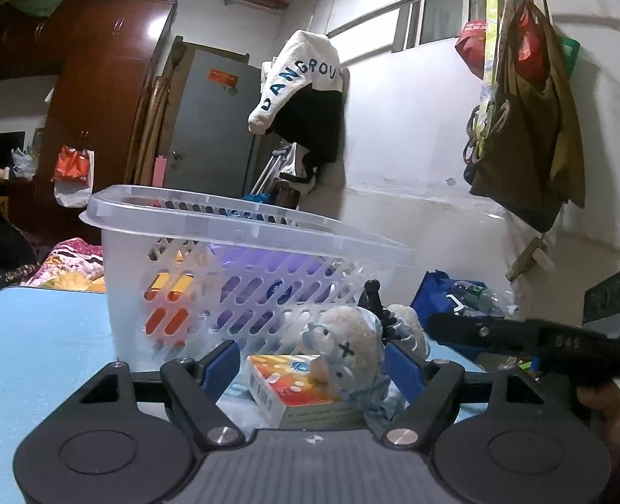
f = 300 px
> distance camera point (534, 281)
(Unit: feet) Leave out the unit.
2.0
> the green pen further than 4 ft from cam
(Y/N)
Not in frame
> Tell me the distance from the viewpoint to point (208, 177). (Unit: feet) Leave out the unit.
8.2
> Do you see a grey door anywhere? (Y/N)
Y
